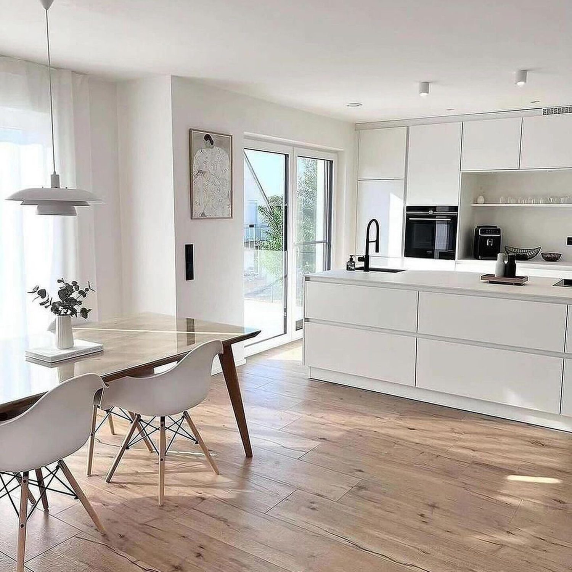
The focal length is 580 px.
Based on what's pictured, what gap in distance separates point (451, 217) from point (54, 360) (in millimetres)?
4686

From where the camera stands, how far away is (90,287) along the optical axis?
467 cm

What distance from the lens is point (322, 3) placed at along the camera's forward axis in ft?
9.35

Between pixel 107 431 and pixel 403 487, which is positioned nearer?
pixel 403 487

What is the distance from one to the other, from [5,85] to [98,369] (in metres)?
2.41

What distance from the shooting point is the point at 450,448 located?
3592 mm

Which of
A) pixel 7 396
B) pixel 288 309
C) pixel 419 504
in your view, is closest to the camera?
pixel 7 396

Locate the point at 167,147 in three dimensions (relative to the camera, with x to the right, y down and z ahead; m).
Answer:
(-0.92, -1.09, 4.55)

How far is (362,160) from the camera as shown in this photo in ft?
22.5

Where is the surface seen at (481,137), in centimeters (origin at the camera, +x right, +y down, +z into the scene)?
(202, -153, 600)

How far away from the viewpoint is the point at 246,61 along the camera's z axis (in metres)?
3.99

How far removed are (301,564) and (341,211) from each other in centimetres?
494

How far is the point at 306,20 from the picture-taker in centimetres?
311

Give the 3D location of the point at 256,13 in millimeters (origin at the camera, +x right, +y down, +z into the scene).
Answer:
(-152, -1407, 2998)

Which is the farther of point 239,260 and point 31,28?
point 239,260

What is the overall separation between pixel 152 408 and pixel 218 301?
2344 mm

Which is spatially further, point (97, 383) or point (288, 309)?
point (288, 309)

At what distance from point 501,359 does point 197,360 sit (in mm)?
2223

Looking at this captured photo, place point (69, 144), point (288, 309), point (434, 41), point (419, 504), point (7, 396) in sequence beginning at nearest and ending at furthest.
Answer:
1. point (7, 396)
2. point (419, 504)
3. point (434, 41)
4. point (69, 144)
5. point (288, 309)

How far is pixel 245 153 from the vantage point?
5469 mm

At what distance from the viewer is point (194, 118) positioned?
4707 millimetres

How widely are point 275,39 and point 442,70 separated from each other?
140 cm

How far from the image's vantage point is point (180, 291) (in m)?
4.73
